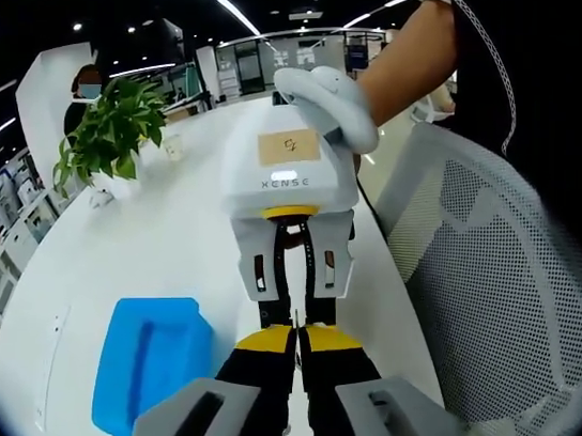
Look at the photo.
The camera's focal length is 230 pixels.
The estimated depth of pixel x=261, y=236 from the camera is 15.3 cm.
Between pixel x=433, y=390 and pixel x=385, y=238, the nearer to the camera turns out to be pixel x=433, y=390.
In this photo, of pixel x=121, y=142 and pixel x=212, y=336, the one closer to the camera is pixel x=212, y=336.
Out of pixel x=253, y=50 and pixel x=218, y=164, the one further from the camera is pixel x=253, y=50.
